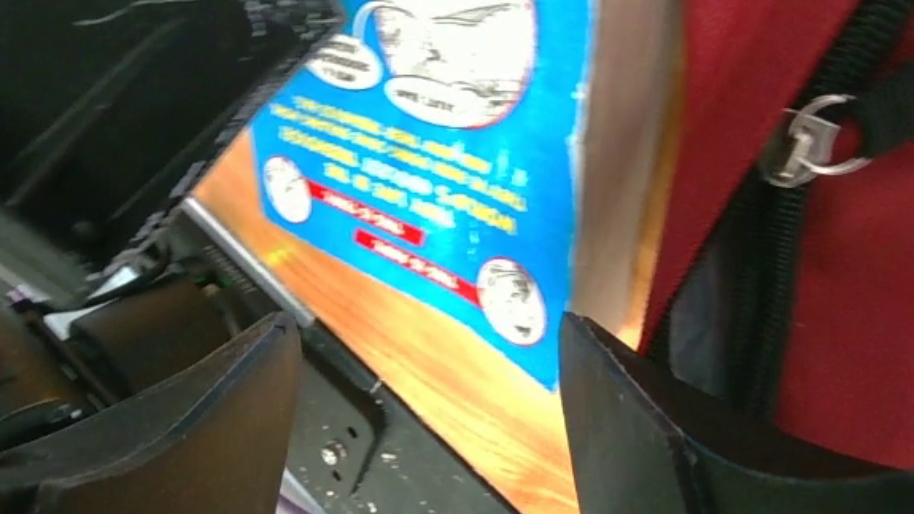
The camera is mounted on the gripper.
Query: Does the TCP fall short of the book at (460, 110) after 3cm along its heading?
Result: yes
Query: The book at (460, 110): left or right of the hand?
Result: right
